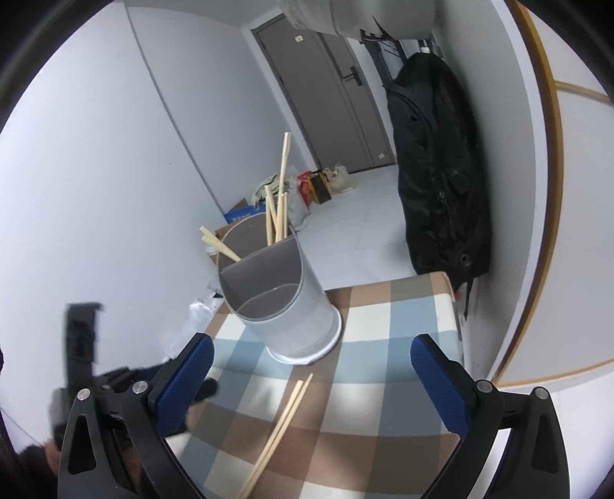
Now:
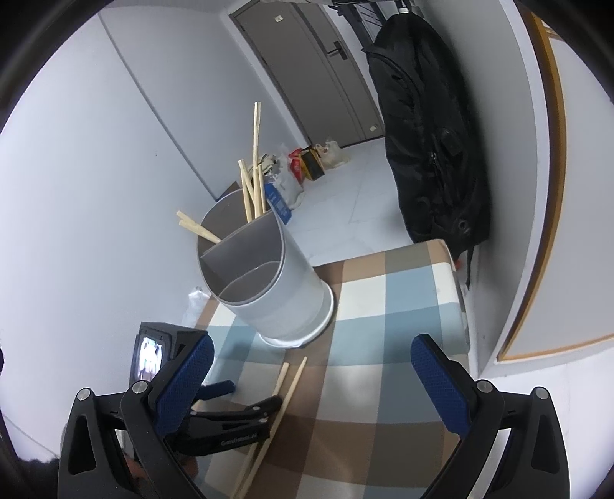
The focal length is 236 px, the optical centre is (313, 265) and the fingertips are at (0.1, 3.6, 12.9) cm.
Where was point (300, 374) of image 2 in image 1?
[306, 389]
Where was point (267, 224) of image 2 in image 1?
[288, 249]
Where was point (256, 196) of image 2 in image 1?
[279, 222]
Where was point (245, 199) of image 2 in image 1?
[267, 222]
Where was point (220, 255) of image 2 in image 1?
[239, 273]
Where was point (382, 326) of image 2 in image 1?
[385, 349]
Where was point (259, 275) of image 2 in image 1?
[278, 295]
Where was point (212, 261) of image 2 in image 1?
[230, 278]
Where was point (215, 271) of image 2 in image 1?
[232, 287]
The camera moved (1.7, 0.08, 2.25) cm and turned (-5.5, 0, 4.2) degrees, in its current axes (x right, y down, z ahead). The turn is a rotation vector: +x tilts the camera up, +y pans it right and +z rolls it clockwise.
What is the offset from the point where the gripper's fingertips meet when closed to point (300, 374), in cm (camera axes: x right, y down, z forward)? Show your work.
Same point in image 1: (306, 389)
Lens distortion: too large to triangulate
Depth ≈ 25.3 cm
Right of the camera ≈ -1.5 cm
Down from the camera ≈ 12.6 cm
Offset = (right, down, depth) - fingertips = (-1.5, 12.6, 25.3) - (0.1, 3.6, 12.9) = (-1.6, 9.0, 12.4) cm
Between the fingers? no
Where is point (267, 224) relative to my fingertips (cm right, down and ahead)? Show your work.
Same point in image 1: (288, 249)
Lens distortion: small
Without the rotation = (288, 249) rotated by (5.5, 0, -4.2) degrees = (286, 228)
Parallax in x = 286 - 267 = 19 px
Pixels from centre = 286 - 313 = -27 px
Depth = (focal length · move right - pixels from centre · move ahead) / parallax = (236 · 1.7 - (-27) · 2.25) / 19 = (401.2 - (-60.75)) / 19 = 461.95 / 19 = 24.3 cm
Right of the camera ≈ -4.9 cm
Down from the camera ≈ -4.3 cm
Offset = (right, down, depth) - fingertips = (-4.9, -4.3, 24.3) - (0.1, 3.6, 12.9) = (-5.0, -7.9, 11.4) cm
Between the fingers? no
